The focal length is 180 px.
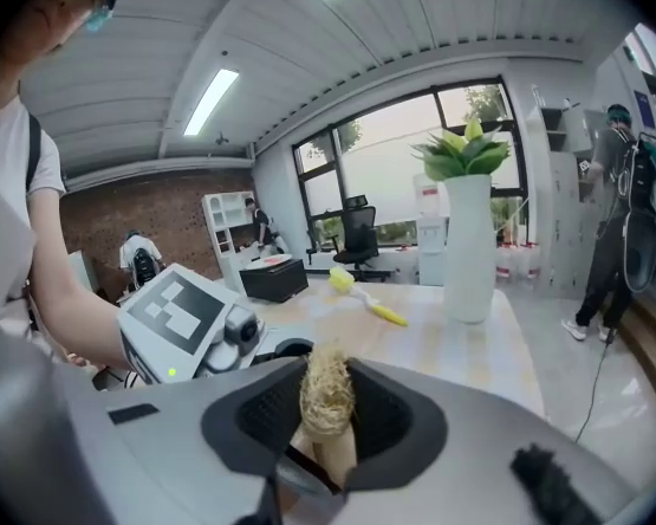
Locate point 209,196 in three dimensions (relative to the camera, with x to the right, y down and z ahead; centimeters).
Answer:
(-211.5, -119.1, 277.9)

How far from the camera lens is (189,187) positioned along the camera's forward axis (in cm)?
269.3

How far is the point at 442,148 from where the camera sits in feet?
0.724

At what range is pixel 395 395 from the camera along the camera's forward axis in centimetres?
7.1

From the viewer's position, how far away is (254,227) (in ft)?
10.078

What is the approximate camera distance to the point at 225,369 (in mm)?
106

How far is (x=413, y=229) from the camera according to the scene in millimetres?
2517

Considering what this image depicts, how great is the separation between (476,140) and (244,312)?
38.9 cm

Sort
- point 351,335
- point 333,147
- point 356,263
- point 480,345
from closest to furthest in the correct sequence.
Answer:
point 480,345 → point 351,335 → point 356,263 → point 333,147

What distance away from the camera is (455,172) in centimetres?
21.3

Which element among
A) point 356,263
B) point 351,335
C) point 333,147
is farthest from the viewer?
point 333,147

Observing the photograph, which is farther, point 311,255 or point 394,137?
point 311,255

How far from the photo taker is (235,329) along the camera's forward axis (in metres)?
0.121

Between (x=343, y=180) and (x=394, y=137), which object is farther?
(x=343, y=180)

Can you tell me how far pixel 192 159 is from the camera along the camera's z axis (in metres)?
2.406

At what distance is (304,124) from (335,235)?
6.771 ft

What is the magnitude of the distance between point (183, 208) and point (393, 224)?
3.627 metres

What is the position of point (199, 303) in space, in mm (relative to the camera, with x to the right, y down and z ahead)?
(-99, 30, 117)

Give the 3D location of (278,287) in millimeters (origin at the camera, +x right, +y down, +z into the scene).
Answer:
(-142, 72, 495)

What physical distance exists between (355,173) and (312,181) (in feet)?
2.958

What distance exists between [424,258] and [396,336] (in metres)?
2.021

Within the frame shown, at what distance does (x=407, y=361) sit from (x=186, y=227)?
372.7 centimetres
